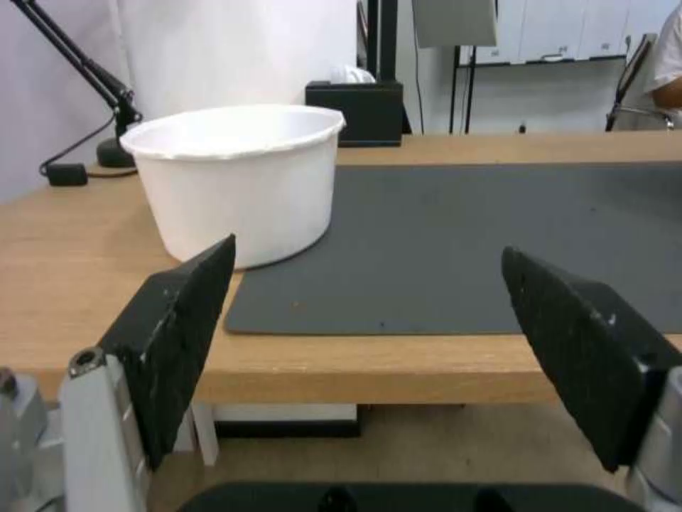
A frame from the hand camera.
farthest of the bowl at (238, 181) and the point at (268, 429):
The point at (268, 429)
the point at (258, 414) depth (from camera):
116.5 cm
the point at (275, 284) observed depth:
31.3 cm
lens-to-point at (588, 267) distance:
32.5 cm
distance from camera to the point at (149, 239):
39.7 cm
